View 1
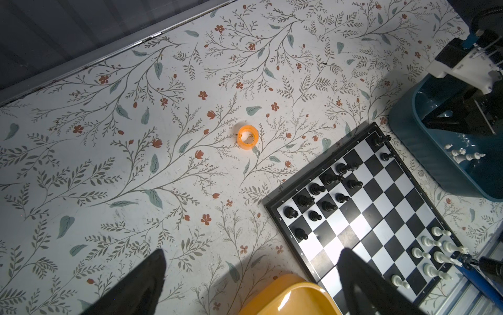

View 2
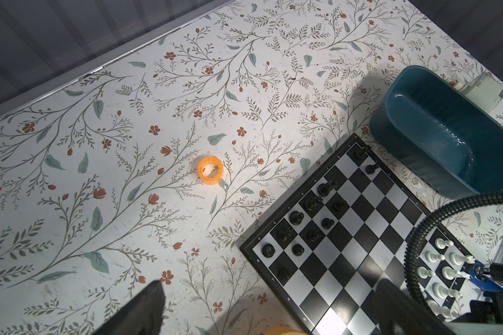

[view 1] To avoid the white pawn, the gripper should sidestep left.
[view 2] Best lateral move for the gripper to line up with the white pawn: right.
